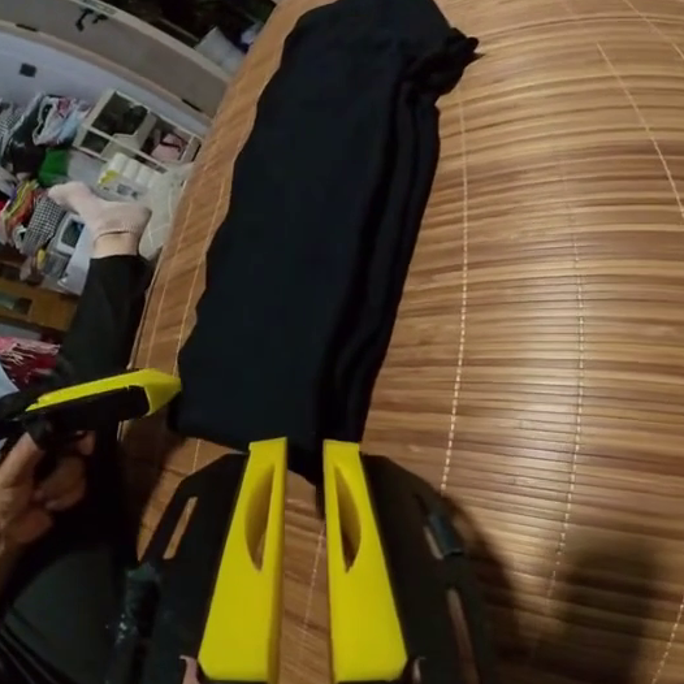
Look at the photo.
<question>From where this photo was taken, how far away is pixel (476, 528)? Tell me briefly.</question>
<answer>Somewhere near 14.1 cm.</answer>
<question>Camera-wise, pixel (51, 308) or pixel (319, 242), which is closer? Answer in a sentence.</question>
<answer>Pixel (319, 242) is nearer the lens.</answer>
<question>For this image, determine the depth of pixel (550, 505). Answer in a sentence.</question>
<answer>I'd say 12.8 cm.</answer>
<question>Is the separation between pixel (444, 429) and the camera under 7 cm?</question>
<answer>No.</answer>
